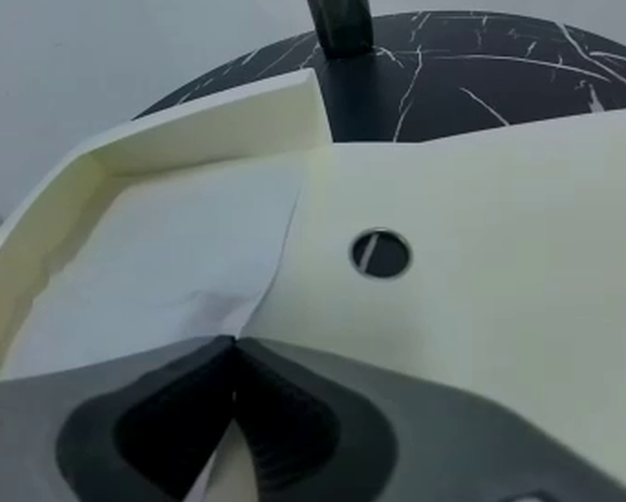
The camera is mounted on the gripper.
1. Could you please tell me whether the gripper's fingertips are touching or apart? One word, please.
Touching
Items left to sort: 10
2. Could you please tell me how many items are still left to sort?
10 items
3. how far is the small round button at pixel [379, 251] from the surface at [449, 88] in real life
[cm]
17.9 cm
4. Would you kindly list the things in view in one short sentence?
There is a gripper, a white sheet, a pale raised-edge surface, a small dark disc, and a black surface with white veins with a dark object on it.
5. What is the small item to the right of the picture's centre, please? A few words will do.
A dark round disc with a light rim
6. Between the surface at [275, 220] and the surface at [388, 114], how far is it? [cm]
13.6 cm
